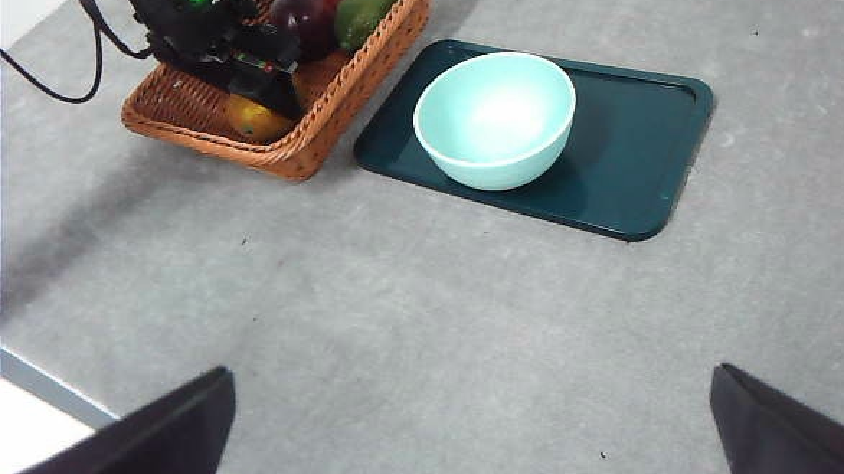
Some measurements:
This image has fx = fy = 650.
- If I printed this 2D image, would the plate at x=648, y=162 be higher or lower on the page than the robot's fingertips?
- higher
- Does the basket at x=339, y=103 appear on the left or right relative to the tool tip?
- left
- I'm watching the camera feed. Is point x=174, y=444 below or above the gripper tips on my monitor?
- below
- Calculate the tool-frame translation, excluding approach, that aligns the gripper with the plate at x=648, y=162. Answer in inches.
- 5.2 in to the right / 2.2 in down
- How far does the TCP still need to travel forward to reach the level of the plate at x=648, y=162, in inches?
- approx. 14.5 in
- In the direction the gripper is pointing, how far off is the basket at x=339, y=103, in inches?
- approx. 16.5 in
